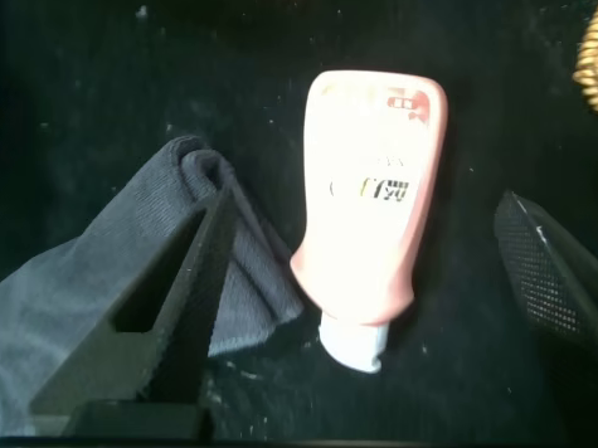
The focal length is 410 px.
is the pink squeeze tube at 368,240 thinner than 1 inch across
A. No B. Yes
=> A. No
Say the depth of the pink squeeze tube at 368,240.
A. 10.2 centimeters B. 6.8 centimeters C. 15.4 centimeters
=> C. 15.4 centimeters
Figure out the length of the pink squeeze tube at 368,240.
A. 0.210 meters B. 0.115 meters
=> B. 0.115 meters
